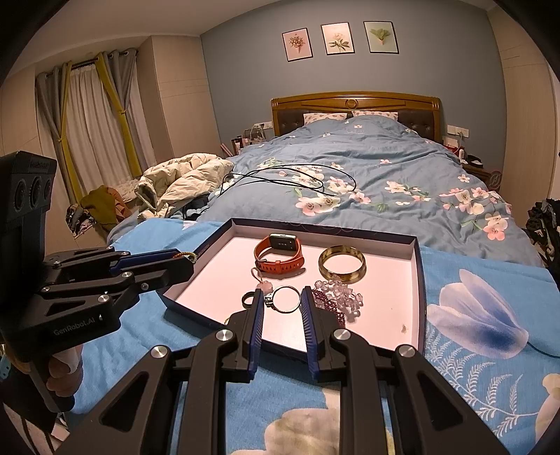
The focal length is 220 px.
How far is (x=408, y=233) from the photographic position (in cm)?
43.0

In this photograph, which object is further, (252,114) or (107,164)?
(252,114)

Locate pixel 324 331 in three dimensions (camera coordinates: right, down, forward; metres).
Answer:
(0.019, 0.038, 0.085)

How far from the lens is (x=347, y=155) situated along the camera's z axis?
974 millimetres

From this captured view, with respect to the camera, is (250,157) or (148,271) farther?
(250,157)

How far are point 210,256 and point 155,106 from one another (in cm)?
257.6

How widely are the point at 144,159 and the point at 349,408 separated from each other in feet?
9.46

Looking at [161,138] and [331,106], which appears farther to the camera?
[161,138]

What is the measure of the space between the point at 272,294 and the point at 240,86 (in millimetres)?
2784

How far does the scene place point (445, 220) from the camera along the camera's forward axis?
48.1 centimetres

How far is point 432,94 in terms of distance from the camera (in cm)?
129.0

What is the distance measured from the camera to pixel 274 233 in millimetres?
309

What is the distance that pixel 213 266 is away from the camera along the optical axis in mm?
308

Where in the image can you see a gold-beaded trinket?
[190,257]

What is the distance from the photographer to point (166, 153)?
7.110 feet

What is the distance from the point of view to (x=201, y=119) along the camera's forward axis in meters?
2.33

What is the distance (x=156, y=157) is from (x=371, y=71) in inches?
105.03

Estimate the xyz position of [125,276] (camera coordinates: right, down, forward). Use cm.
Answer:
(-9.4, 2.0, 10.3)
